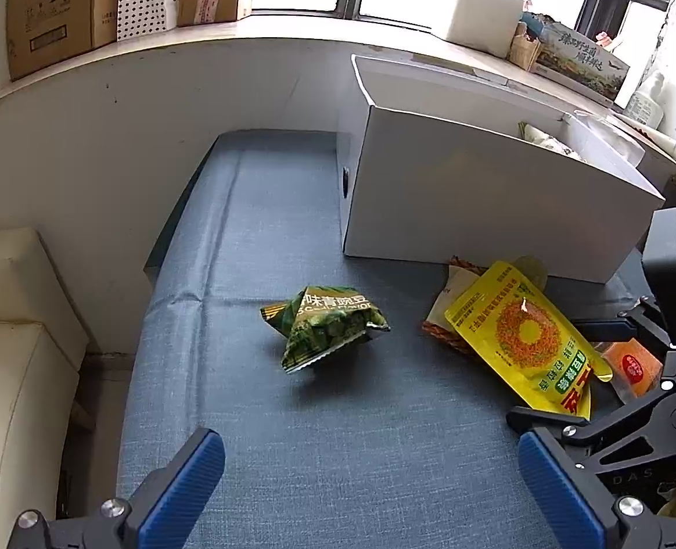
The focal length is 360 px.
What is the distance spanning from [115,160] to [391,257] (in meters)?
0.43

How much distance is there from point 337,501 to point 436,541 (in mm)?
55

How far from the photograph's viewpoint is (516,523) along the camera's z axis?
140 millimetres

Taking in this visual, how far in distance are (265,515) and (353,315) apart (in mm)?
114

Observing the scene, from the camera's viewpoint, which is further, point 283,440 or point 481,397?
point 481,397

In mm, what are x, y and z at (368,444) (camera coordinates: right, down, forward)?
(15, 89, 172)

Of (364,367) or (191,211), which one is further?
(191,211)

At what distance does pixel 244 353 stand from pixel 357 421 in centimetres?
7.8

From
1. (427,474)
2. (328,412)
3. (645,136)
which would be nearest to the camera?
(427,474)

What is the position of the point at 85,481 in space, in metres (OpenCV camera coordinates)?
(-0.615, 0.443, 0.575)

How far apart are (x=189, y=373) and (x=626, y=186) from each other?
34.9 centimetres

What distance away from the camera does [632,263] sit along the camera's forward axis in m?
0.35

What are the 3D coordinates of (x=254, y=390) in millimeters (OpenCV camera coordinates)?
(-48, 63, 188)

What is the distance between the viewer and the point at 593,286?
297 mm

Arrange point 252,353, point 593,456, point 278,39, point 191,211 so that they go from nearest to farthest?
point 593,456, point 252,353, point 191,211, point 278,39

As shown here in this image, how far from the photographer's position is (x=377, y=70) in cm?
34.8

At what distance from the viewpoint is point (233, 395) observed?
183 millimetres

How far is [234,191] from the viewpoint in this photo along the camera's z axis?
327mm

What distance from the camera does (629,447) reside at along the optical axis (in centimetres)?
10.7

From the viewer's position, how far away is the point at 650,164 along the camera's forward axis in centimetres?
47.4

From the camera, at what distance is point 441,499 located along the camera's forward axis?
0.15 meters

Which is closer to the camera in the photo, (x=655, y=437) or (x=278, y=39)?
(x=655, y=437)

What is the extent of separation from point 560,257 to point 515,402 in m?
0.15
